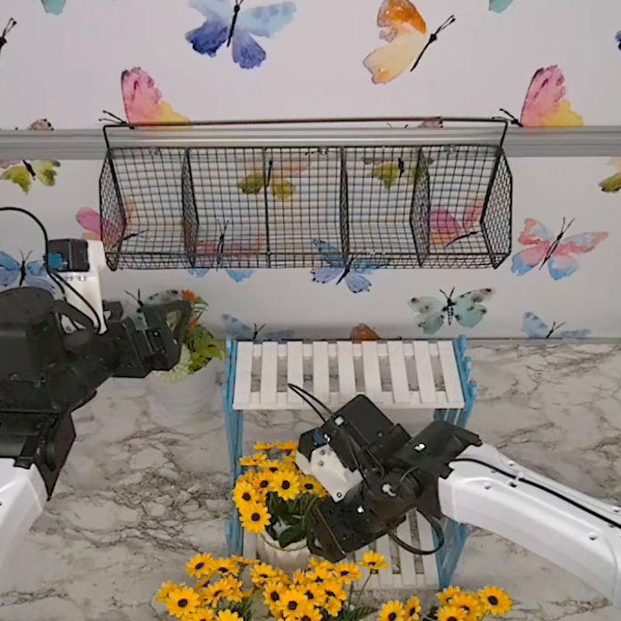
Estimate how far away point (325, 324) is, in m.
1.251
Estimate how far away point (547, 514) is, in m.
0.538
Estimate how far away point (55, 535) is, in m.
0.994
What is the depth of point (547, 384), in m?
1.178
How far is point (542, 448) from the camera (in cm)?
108.9
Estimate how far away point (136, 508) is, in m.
1.023
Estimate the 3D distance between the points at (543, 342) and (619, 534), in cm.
80.8
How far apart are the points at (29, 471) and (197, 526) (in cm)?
48.4
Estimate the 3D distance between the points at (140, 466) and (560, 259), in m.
0.773
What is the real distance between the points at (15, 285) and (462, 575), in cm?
87.5
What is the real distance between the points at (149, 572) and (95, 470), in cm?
20.5
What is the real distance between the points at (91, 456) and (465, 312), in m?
0.698
